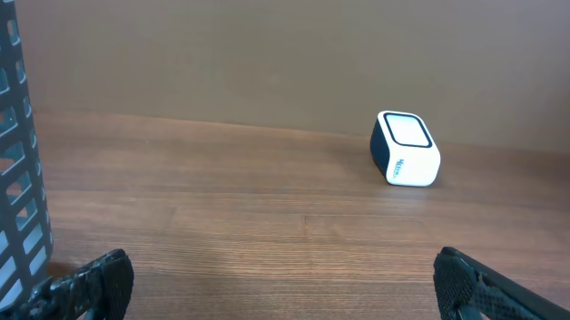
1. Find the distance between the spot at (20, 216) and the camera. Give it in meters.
about 0.205 meters
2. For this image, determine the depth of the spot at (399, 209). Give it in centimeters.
about 42.9 centimeters
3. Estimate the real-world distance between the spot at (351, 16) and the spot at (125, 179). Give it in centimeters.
about 46.2 centimeters
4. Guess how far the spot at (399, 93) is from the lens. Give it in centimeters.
about 61.3 centimeters
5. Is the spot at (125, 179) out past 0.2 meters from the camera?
yep
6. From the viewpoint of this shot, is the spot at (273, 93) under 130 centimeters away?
yep
